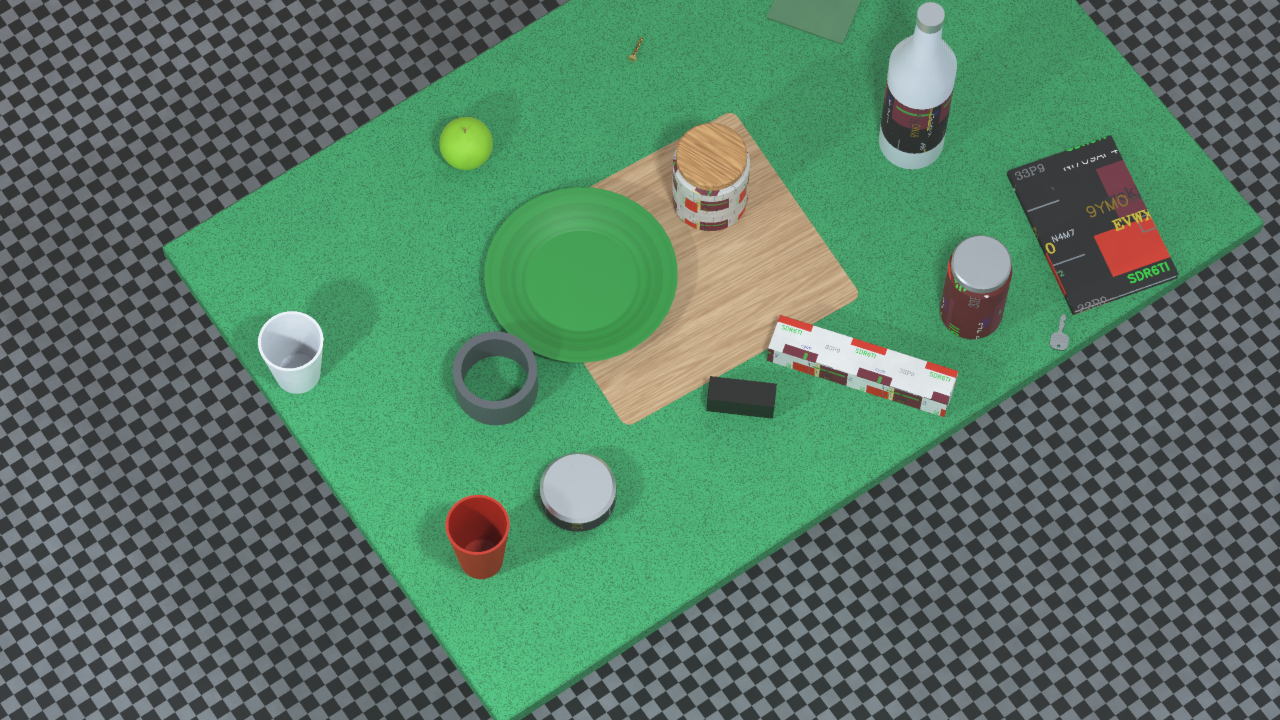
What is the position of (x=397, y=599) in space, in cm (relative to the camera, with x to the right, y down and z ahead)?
(-33.2, 32.8, 478.0)

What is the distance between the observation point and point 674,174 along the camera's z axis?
397.1cm

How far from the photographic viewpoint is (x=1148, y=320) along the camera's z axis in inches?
194.76

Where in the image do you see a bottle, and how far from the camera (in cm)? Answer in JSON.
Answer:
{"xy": [918, 93], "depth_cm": 390.4}

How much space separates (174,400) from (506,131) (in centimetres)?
99.8

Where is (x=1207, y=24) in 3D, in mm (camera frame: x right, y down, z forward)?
(834, -493, 5138)

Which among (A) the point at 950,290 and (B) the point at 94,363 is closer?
(A) the point at 950,290

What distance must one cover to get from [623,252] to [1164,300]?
120.6cm

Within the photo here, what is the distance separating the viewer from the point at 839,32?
4143 mm

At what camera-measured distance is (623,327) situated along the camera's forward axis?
3983mm

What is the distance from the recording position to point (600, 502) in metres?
3.87

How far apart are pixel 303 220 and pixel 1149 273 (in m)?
0.98

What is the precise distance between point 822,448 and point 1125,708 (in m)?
0.98

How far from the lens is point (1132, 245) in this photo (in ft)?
13.20

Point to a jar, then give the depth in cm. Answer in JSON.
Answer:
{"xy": [710, 177], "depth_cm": 393.9}

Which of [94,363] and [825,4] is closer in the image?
[825,4]

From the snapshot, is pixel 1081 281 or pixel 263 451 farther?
pixel 263 451

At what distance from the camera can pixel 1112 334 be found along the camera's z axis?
493.8cm

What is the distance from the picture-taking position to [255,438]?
4875mm
